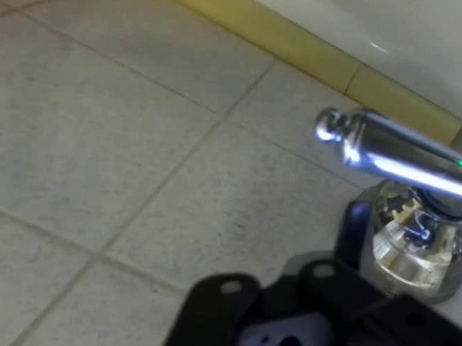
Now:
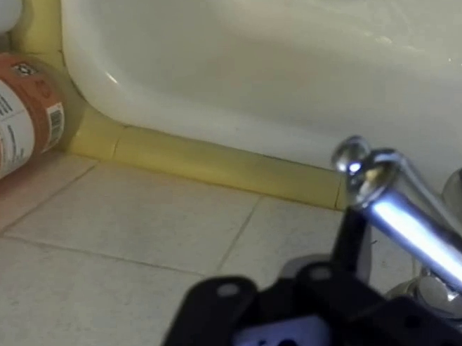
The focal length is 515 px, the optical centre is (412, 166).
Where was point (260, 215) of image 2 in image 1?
[274, 76]
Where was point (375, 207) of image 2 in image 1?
moved
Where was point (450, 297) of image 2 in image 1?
[451, 198]
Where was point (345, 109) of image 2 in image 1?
[375, 1]
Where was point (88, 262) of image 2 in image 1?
[104, 65]
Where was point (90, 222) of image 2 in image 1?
[110, 28]
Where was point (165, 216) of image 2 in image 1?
[183, 47]
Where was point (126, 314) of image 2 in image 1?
[137, 124]
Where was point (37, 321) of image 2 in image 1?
[51, 102]
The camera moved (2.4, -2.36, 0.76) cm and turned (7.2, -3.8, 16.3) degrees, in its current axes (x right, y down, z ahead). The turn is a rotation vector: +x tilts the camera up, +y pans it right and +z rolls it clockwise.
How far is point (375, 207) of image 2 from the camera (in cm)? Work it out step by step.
In image 1: it moved, so can't triangulate
Estimated depth ≈ 14.2 cm
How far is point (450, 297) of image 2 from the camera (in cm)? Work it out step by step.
In image 1: (451, 198)
Lens distortion: small
With the camera's turn undone = (451, 198) rotated by (-7.2, 3.8, -16.3) degrees = (503, 246)
Shift in x = 503 - 450 = 53 px
Pixels from centre = 503 - 412 = 91 px
Depth = (focal length * move right - pixels from centre * move ahead) / shift = (515 * 2.4 - 91 * 0.76) / 53 = (1236 - 69.16) / 53 = 1166.84 / 53 = 22.0 cm
